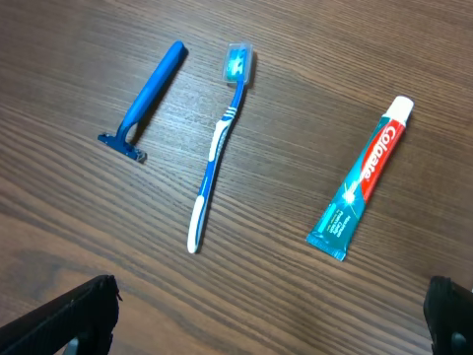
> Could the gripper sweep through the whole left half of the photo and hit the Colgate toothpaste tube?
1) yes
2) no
2)
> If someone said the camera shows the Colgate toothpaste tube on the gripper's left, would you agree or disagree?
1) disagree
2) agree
1)
